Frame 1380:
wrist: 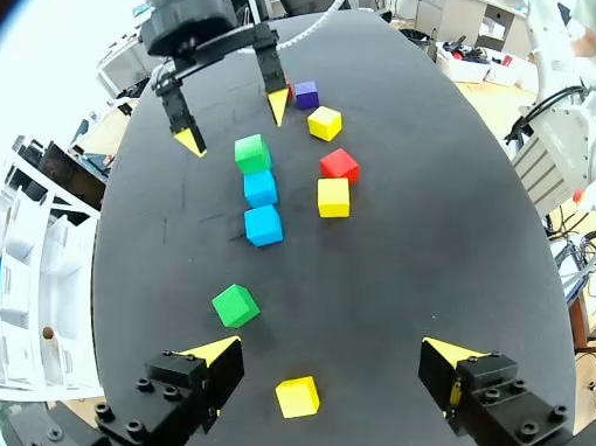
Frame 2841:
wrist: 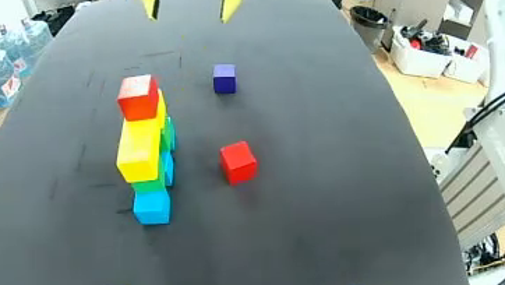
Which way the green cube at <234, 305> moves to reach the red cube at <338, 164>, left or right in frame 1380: right.
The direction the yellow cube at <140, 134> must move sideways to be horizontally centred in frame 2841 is right.
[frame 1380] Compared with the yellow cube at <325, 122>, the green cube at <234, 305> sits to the left in the photo.
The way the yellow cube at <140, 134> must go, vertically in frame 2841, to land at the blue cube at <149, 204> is down.
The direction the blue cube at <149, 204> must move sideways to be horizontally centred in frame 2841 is right.
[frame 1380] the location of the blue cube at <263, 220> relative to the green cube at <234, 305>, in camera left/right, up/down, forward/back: 0.02 metres right, 0.08 metres up and 0.02 metres forward
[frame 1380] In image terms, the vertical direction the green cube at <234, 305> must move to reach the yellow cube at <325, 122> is up.
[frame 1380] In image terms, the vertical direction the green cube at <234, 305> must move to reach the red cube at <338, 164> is up.
